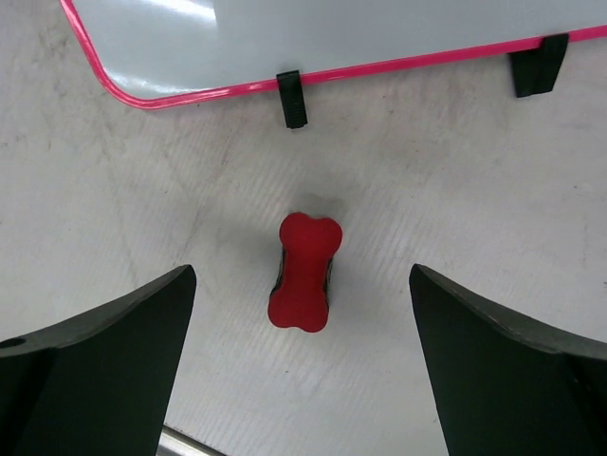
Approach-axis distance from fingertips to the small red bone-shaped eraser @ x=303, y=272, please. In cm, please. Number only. 4.4
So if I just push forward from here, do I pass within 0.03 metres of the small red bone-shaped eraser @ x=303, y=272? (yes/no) No
